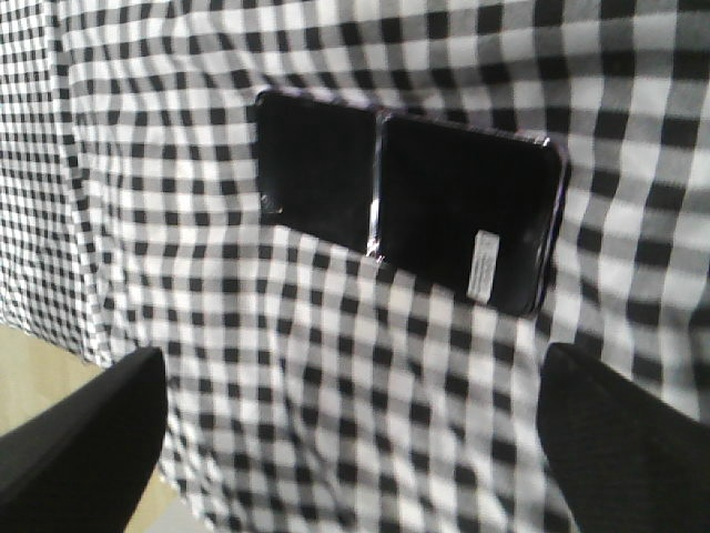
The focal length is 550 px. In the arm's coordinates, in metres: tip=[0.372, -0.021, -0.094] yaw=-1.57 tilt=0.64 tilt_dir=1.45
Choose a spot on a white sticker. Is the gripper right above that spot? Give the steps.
White sticker: at (483, 265)
Spot straight below the gripper: (536, 258)
Gap right in the picture: about -0.022 m
Gap up in the picture: about -0.008 m
Picture right, in the arm's axes = (cos(yaw), sin(yaw)) = (cos(-1.57), sin(-1.57)) = (0.001, -1.000)
Picture up, in the arm's axes = (-sin(yaw), cos(yaw)) = (1.000, 0.001)
Move = gap right * picture right + gap up * picture up = -0.022 * (0.001, -1.000) + (-0.008) * (1.000, 0.001) = (-0.008, 0.022) m
Target = tip + move = (0.372, -0.021) + (-0.008, 0.022) = (0.364, 0.001) m
Length of the move = sqrt((-0.008)^2 + 0.022^2) = 0.023 m
Lined up (within 0.02 m)? 0.023 >= 0.02, so no
